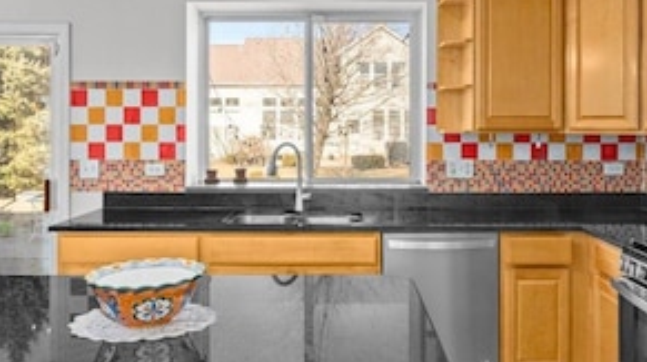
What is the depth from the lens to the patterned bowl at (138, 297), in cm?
159.6
